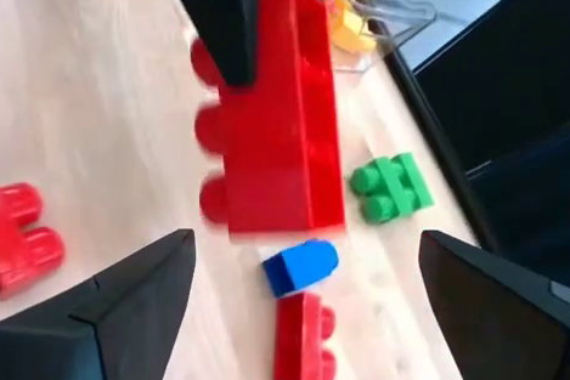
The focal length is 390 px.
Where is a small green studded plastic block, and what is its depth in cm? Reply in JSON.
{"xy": [387, 183], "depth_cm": 39.9}
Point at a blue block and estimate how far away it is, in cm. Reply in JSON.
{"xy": [304, 264], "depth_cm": 30.4}
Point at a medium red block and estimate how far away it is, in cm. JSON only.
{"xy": [304, 366], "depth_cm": 26.6}
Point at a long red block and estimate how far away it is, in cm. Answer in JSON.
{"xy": [20, 254], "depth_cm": 21.4}
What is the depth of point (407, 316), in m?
0.38
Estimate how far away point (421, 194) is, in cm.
41.8
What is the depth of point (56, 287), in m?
0.24
